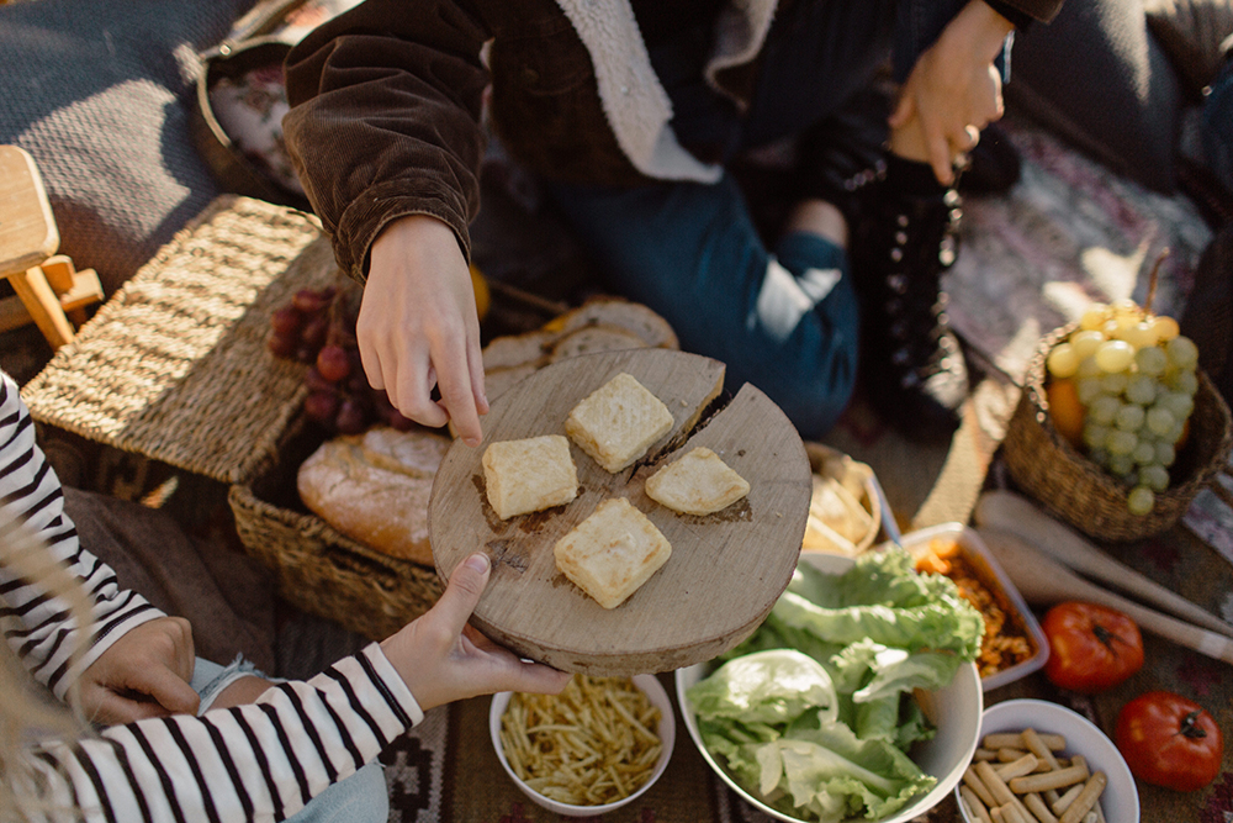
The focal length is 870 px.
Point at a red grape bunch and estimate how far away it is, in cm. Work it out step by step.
Pixel: (331, 360)
Opposite edges: (296, 293), (366, 428)
Size in the image = √((366 - 296)² + (428 - 293)²) = 152 px
Physical size ≈ 11.9 cm
Depth = focal length × physical size / size in the image = 870 × 11.9 / 152 = 68.1 cm
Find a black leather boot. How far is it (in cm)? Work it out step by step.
Pixel: (909, 302)
Opposite edges: (901, 159), (916, 438)
Size in the image = √((916 - 901)² + (438 - 159)²) = 279 px
Physical size ≈ 27.3 cm
Depth = focal length × physical size / size in the image = 870 × 27.3 / 279 = 85.1 cm
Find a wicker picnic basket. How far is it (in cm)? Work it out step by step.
Pixel: (229, 402)
Opposite edges: (148, 265), (366, 636)
Size in the image = √((366 - 148)² + (636 - 265)²) = 430 px
Physical size ≈ 33.6 cm
Depth = focal length × physical size / size in the image = 870 × 33.6 / 430 = 68.0 cm
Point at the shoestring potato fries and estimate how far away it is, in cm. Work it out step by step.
Pixel: (583, 740)
Opposite edges: (501, 743), (659, 737)
Size in the image = √((659 - 501)² + (743 - 737)²) = 158 px
Physical size ≈ 11.2 cm
Depth = focal length × physical size / size in the image = 870 × 11.2 / 158 = 61.7 cm
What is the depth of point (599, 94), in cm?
64.2
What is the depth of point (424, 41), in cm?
55.8
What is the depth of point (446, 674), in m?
0.463
